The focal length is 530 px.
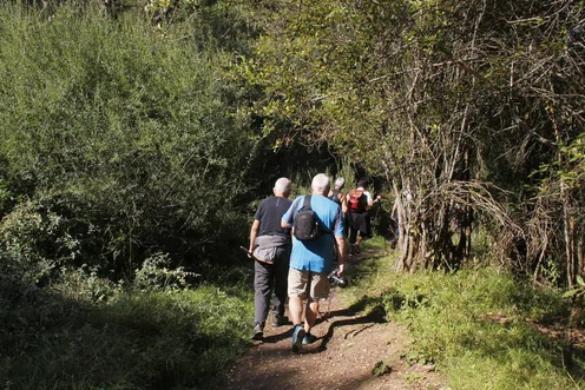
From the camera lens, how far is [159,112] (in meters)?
9.11

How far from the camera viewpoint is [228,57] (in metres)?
11.0

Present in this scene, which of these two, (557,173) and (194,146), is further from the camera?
(194,146)

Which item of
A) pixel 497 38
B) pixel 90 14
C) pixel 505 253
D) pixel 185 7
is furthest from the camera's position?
pixel 185 7

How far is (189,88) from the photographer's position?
369 inches

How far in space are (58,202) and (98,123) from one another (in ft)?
4.57

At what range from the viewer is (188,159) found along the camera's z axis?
27.8 feet

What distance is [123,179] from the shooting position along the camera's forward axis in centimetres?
764

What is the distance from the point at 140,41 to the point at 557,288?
26.1ft

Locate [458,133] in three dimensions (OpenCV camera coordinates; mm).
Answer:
(1946, -722, 6311)

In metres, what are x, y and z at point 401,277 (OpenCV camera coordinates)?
(1.41, 1.07, 6.92)

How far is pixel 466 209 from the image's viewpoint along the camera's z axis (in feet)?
22.3

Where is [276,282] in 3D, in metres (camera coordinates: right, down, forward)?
(-0.19, 1.02, 6.17)

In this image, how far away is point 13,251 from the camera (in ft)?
20.6

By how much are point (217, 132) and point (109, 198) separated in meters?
2.47

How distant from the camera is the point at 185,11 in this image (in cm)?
1394

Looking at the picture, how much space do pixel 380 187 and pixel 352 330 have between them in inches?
402

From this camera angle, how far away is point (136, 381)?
441 cm

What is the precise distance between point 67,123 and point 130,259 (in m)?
2.27

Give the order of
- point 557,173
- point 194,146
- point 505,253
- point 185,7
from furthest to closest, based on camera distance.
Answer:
point 185,7
point 194,146
point 505,253
point 557,173

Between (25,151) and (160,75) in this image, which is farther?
(160,75)

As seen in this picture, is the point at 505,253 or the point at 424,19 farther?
the point at 505,253

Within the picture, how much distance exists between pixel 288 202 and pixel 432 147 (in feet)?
6.36
